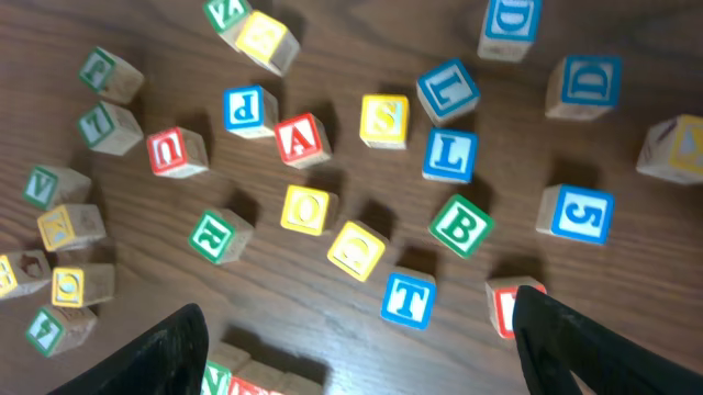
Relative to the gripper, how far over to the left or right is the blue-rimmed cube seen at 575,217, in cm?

Right by 13.3 cm.

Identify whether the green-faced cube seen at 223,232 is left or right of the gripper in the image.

Left.

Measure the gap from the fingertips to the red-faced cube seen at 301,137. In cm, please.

17.3 cm.

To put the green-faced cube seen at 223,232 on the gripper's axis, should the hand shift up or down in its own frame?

Down.

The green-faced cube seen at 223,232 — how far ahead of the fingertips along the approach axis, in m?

0.149 m.

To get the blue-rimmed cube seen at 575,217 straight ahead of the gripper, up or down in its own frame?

Down.

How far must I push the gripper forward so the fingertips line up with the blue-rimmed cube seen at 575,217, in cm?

11.4 cm.

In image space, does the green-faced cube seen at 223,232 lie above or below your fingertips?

Above.

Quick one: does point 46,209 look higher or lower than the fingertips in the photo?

Higher.

